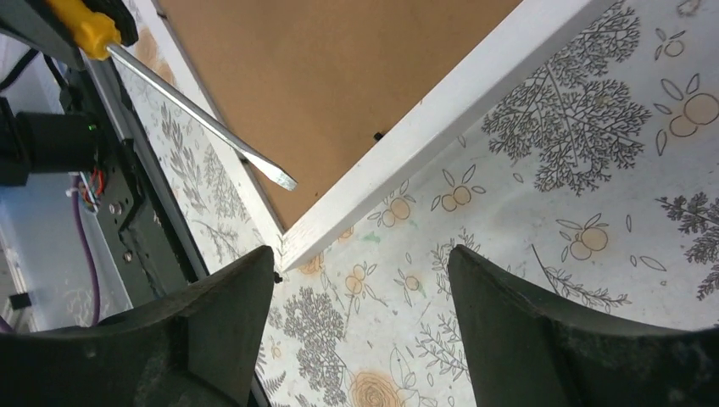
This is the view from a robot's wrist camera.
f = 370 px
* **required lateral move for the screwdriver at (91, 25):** Left
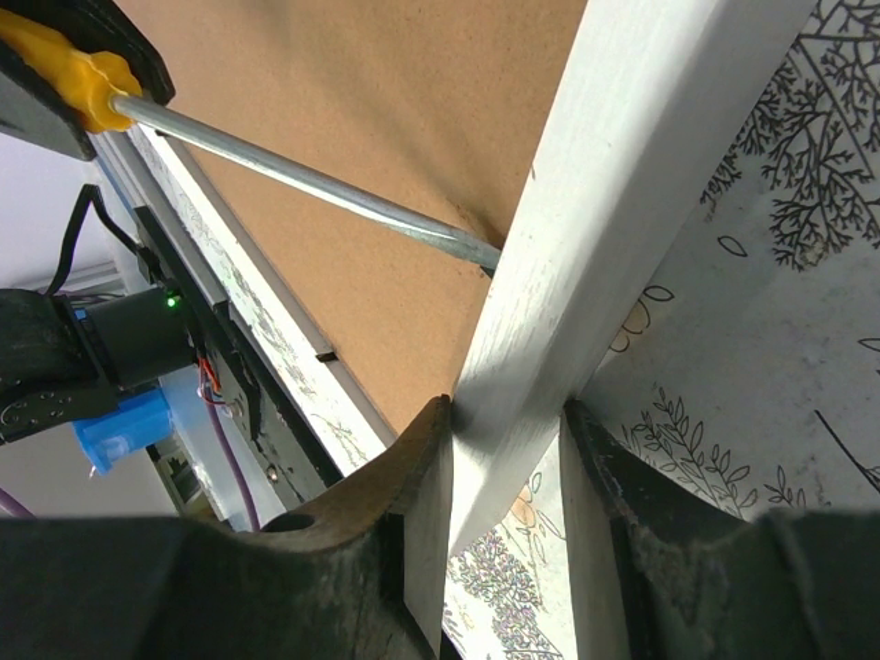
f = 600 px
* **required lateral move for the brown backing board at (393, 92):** Left
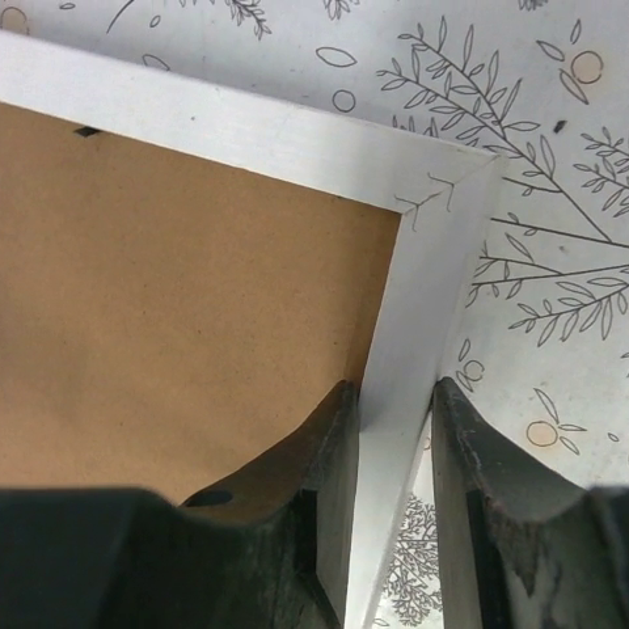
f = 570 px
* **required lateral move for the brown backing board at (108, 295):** Left
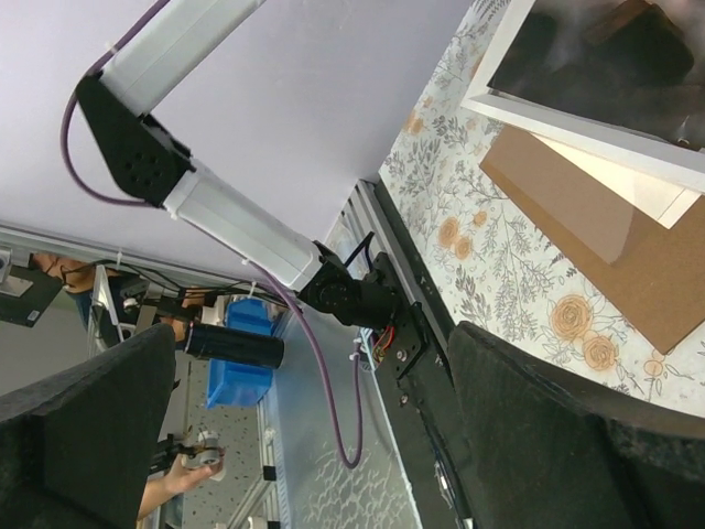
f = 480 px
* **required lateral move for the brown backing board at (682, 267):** Right
